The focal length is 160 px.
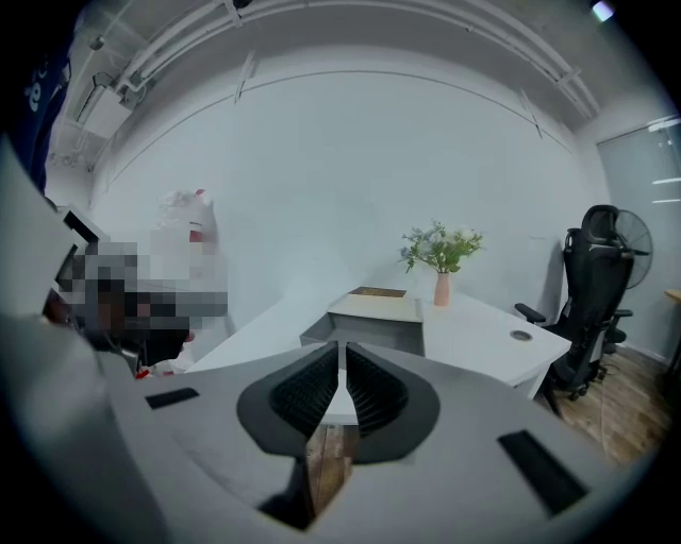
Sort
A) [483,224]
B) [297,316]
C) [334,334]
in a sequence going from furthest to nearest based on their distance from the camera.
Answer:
[483,224]
[297,316]
[334,334]

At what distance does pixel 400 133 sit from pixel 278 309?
1068 mm

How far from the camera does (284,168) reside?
742 mm

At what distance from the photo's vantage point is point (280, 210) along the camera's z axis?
0.766 metres

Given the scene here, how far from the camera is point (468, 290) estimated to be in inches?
29.68

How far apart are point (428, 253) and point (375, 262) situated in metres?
0.274

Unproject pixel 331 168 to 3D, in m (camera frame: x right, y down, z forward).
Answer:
(-0.053, -0.499, 0.732)

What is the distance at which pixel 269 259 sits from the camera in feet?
2.605

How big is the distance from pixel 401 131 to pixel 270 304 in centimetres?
118.6

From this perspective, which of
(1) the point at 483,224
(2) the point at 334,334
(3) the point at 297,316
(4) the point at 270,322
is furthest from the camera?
(1) the point at 483,224

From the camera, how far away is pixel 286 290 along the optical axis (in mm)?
805

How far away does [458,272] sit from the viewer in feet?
2.451

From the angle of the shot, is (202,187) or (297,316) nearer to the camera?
(297,316)

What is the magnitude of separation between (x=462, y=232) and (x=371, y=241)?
399mm

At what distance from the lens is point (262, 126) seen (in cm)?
71.8

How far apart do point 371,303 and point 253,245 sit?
2.251ft

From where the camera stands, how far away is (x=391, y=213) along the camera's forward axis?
739mm

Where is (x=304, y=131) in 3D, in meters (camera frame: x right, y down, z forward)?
(-0.203, -0.749, 0.715)

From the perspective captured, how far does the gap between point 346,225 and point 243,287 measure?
65.8 centimetres

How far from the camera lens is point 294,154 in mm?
732

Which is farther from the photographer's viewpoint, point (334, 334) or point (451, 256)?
point (451, 256)

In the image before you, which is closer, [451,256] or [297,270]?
[451,256]

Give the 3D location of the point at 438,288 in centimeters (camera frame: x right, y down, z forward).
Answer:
(39.1, 8.4, 59.0)
